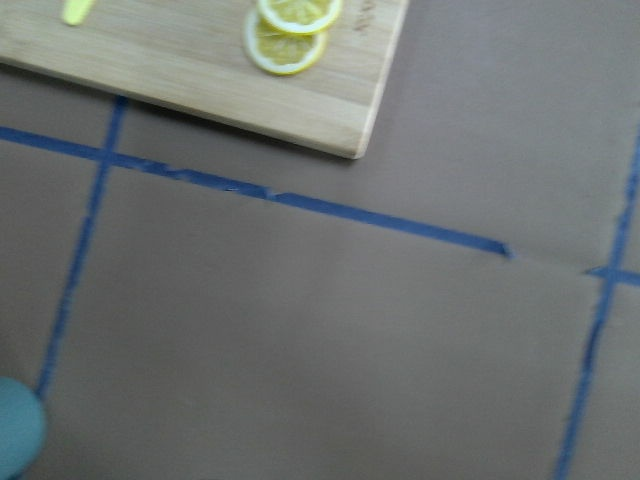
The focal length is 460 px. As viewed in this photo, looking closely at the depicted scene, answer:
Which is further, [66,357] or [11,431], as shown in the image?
[66,357]

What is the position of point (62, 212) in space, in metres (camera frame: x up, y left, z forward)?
(0.020, 0.196, 0.350)

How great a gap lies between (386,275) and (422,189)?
7.1 cm

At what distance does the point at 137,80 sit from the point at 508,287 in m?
0.32

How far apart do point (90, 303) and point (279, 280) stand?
0.471 ft

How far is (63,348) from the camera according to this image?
0.35 m

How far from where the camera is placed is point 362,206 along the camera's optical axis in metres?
0.35

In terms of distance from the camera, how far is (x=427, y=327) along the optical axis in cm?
35.1

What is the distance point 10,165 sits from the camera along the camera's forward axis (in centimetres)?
35.0

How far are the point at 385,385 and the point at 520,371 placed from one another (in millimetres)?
103

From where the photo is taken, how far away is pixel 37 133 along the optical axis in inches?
13.82

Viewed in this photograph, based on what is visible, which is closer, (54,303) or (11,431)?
(11,431)

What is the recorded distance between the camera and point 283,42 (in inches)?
13.16

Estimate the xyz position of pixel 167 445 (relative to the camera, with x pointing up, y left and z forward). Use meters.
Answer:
(-0.156, 0.116, 0.347)

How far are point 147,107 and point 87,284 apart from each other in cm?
14.2

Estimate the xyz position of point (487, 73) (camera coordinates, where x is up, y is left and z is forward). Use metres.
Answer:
(0.127, -0.128, 0.355)

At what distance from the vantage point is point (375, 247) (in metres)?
0.35

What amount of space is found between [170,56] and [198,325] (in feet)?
0.66

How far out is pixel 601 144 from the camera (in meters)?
0.36

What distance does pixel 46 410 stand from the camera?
0.35 m
